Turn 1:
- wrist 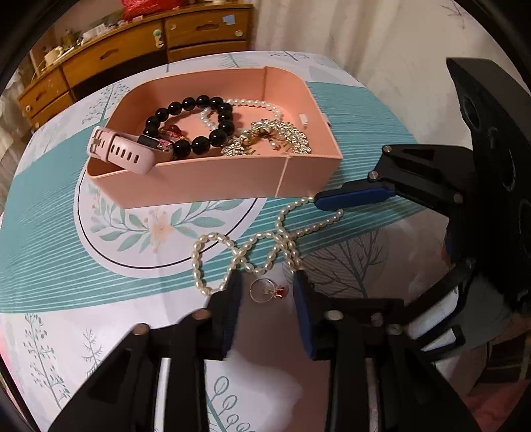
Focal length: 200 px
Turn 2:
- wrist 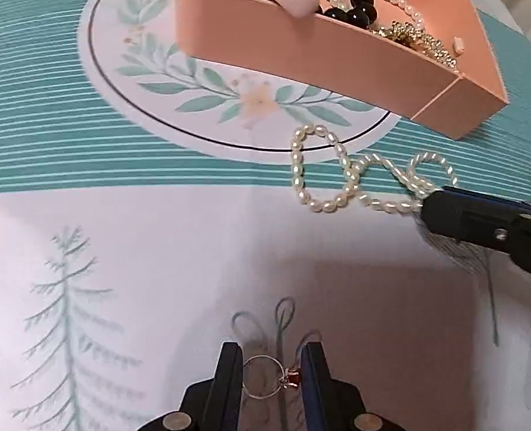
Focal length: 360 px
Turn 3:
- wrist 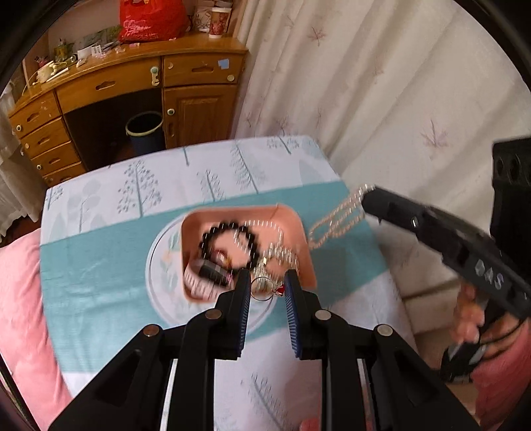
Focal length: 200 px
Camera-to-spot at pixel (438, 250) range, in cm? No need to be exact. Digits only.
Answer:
8
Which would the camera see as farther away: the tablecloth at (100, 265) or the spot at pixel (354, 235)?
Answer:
spot at pixel (354, 235)
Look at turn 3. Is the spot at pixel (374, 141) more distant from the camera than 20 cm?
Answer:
yes
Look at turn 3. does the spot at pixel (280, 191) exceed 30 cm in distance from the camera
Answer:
yes
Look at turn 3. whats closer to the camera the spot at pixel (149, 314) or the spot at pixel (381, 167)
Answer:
spot at pixel (149, 314)
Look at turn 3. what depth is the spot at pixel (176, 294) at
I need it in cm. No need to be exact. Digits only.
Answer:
26
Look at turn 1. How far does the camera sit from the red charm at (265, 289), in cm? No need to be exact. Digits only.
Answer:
13
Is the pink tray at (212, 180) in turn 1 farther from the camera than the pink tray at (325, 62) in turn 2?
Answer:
no
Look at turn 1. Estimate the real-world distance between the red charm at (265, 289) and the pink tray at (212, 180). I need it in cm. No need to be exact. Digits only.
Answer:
8
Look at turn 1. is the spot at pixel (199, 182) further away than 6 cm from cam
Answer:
yes
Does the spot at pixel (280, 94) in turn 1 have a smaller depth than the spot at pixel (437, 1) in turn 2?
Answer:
yes
